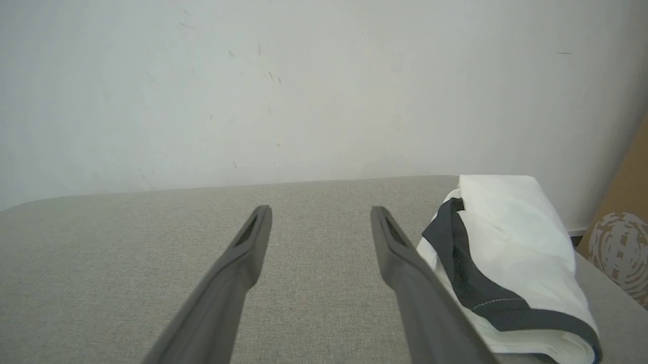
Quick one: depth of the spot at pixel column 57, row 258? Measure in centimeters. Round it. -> Somewhere near 32 cm.
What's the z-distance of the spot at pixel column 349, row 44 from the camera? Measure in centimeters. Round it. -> Approximately 53 cm.
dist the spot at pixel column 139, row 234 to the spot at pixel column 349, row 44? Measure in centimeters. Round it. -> I get 52 cm.
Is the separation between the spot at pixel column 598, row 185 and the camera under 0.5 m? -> No
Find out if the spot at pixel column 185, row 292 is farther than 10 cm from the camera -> Yes
